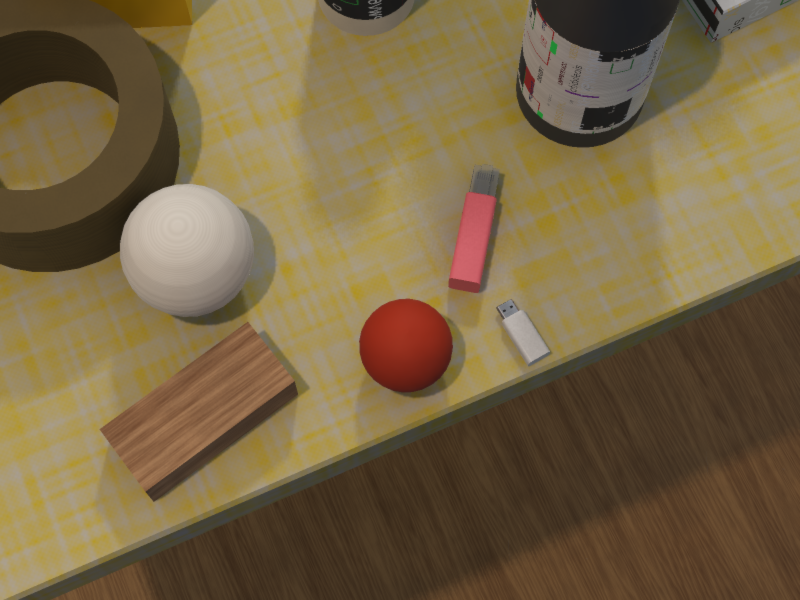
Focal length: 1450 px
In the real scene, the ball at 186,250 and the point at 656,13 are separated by 210mm, point to point.
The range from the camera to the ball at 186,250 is 594mm.
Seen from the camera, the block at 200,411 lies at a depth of 606mm.
